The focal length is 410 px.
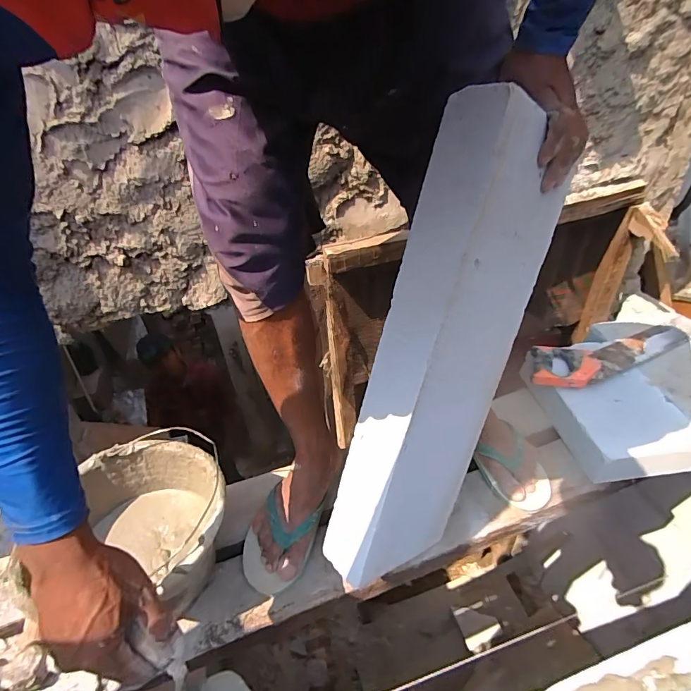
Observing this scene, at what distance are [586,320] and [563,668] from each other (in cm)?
163.8

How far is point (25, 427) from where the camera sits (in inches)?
12.40

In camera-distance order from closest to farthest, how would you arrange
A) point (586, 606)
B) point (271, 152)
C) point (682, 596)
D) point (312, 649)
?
point (271, 152)
point (682, 596)
point (586, 606)
point (312, 649)

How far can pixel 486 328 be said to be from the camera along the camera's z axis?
1.659 ft

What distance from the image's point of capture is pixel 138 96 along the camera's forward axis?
2.325 feet

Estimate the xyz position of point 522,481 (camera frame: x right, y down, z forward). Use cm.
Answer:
(31.0, 23.8, 71.5)

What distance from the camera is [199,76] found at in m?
0.437

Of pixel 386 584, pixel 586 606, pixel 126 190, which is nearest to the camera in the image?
pixel 386 584

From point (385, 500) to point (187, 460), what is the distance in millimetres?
312

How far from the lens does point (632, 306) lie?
1333 mm

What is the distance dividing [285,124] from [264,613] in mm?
656

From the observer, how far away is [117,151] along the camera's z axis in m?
0.750

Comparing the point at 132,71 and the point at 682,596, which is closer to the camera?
the point at 132,71

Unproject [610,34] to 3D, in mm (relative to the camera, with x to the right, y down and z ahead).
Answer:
(598, -702, 921)

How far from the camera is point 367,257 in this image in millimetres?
941

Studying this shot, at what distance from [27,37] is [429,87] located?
0.383 meters

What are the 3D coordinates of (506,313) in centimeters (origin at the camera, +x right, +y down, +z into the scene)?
(20.7, -4.1, 52.3)

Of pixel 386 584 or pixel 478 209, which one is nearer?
pixel 478 209

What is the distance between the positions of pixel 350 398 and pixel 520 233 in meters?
0.850

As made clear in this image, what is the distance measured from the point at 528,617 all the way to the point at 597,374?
198.1 centimetres

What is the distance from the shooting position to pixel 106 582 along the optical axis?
339mm

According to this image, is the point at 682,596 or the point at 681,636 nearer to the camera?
the point at 681,636

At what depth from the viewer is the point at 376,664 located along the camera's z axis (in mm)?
2084
